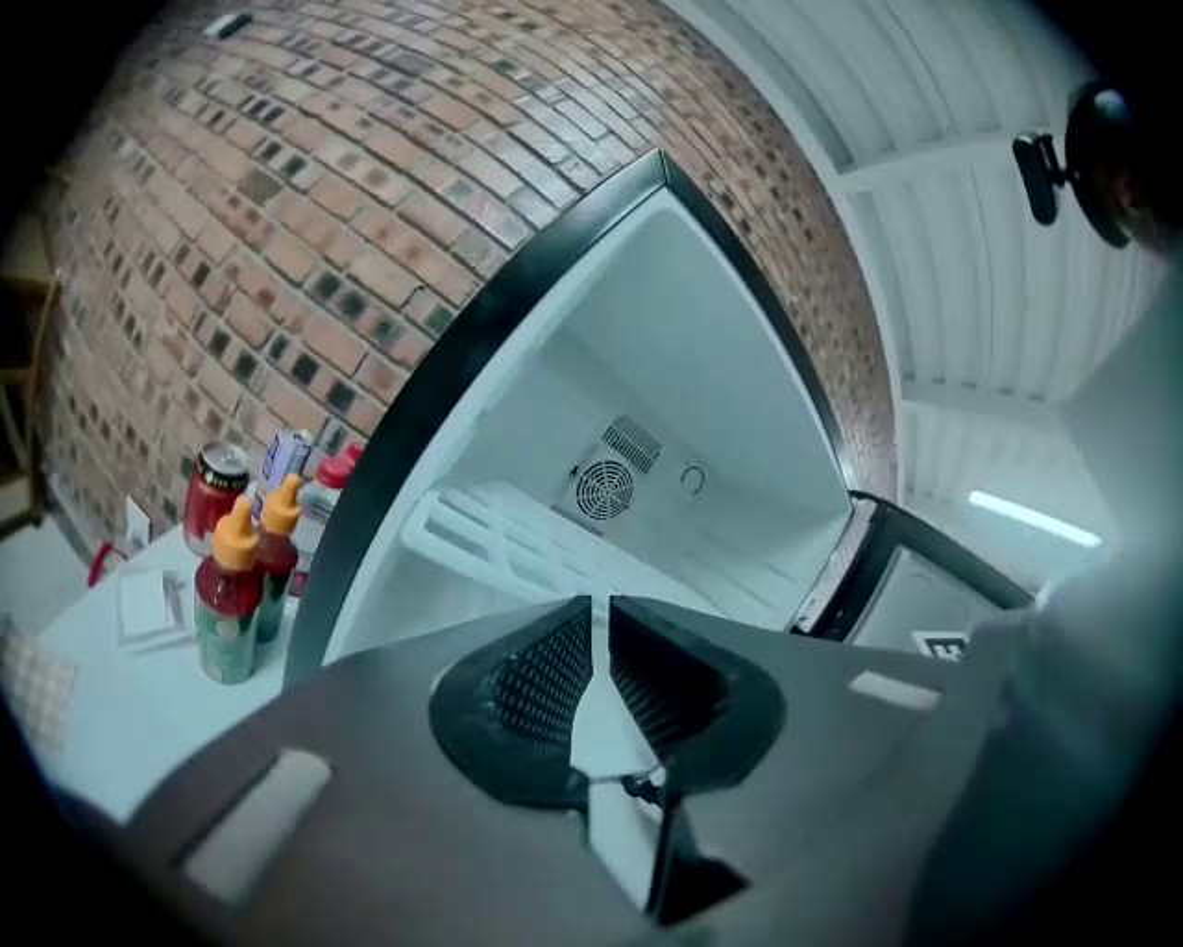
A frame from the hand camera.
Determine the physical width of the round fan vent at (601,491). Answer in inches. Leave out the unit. 3.0
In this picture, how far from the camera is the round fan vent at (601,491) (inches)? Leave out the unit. 14.0
